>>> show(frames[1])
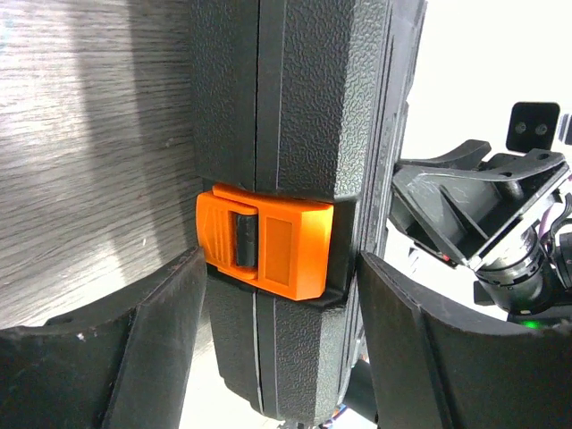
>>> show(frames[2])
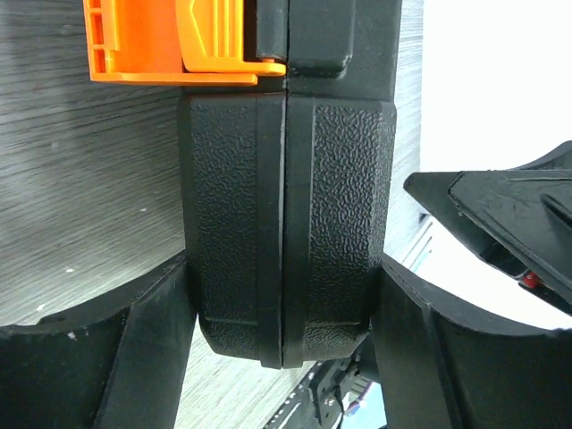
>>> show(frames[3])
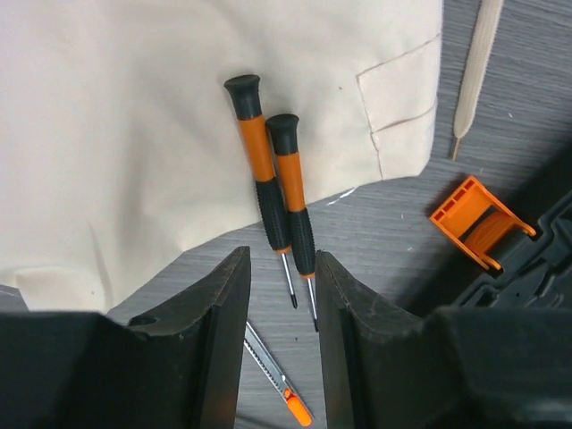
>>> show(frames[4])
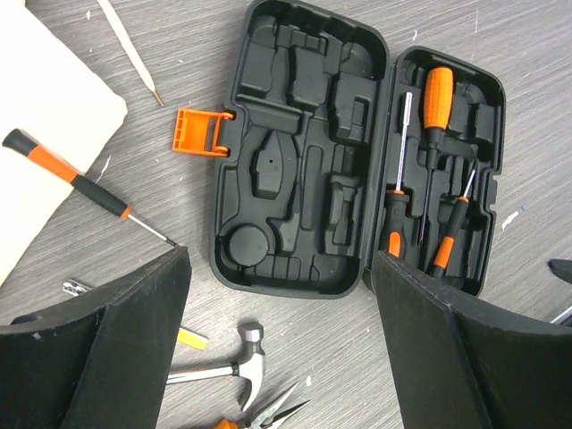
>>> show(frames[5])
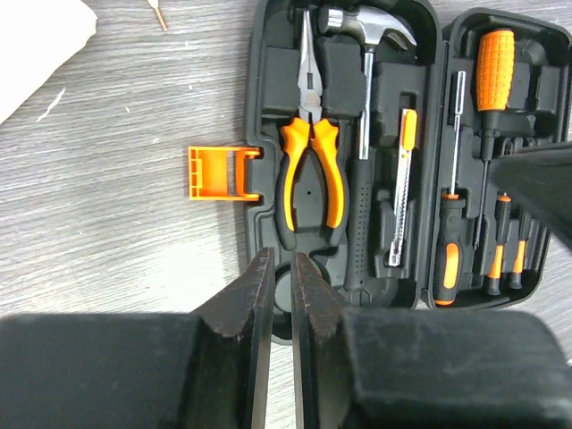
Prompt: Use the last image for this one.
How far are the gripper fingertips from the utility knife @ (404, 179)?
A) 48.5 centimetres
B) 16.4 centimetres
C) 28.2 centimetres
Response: B

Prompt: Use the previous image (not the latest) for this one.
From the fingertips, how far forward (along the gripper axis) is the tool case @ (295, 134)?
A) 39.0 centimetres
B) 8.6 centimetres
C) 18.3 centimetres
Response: C

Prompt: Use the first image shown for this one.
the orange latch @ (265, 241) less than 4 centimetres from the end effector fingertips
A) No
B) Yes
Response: B

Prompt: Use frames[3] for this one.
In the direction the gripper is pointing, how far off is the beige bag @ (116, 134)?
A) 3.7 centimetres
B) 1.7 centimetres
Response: A

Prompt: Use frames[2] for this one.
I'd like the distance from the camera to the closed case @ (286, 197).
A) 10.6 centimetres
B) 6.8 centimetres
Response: A

